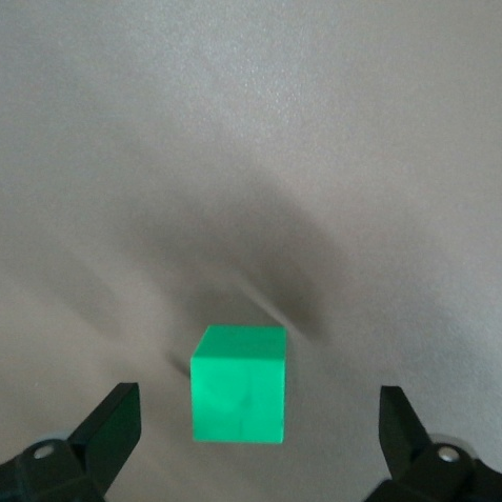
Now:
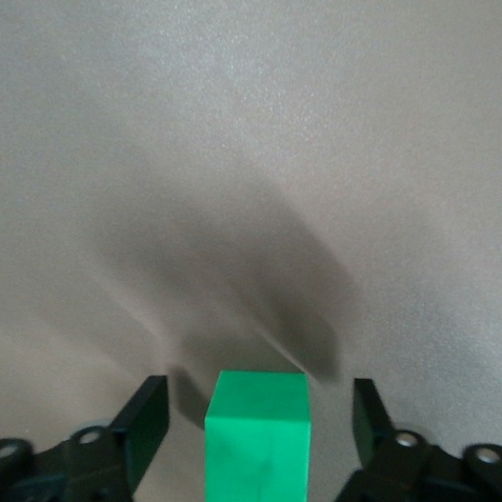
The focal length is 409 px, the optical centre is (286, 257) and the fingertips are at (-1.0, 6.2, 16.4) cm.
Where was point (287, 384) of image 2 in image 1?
[268, 334]
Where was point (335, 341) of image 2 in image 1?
[323, 308]
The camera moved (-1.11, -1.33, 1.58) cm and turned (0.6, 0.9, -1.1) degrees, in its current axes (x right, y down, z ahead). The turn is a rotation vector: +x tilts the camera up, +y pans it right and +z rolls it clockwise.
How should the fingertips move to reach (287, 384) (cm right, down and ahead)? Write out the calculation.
Same point in image 1: (268, 334)
Lens distortion: small
With the camera's turn undone = (268, 334) rotated by (-0.6, -0.9, 1.1) degrees = (260, 338)
Shift in y = 338 - 384 = -46 px
Pixels from centre = 338 - 257 = 81 px
Depth = (focal length × move down - pixels from centre × move ahead) / shift = (409 × (-1.33) - 81 × 1.58) / (-46) = (-543.97 - 127.98) / (-46) = -671.95 / (-46) = 14.6 cm
Right of the camera = (x - centre x) × depth / focal length = (287 - 286) × 14.6 / 409 = 0.0 cm
Down from the camera = (y - centre y) × depth / focal length = (384 - 257) × 14.6 / 409 = 4.5 cm
From the fingertips = (right, down, depth) - fingertips = (0.0, 4.5, 14.6) - (-1.0, 6.2, 16.4) = (1.0, -1.7, -1.8) cm
Between the fingers? maybe
